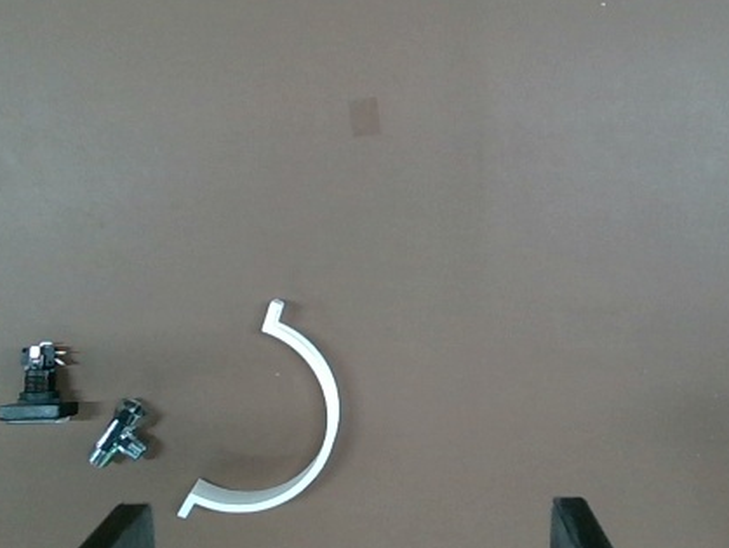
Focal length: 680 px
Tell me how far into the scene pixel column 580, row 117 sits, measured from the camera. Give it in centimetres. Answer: 54.2
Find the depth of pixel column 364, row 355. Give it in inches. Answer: 22.3
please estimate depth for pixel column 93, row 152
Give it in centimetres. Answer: 56.5
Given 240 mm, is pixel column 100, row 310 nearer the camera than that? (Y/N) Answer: N
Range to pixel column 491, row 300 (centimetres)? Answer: 55.7
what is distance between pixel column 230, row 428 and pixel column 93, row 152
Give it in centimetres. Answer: 25.7
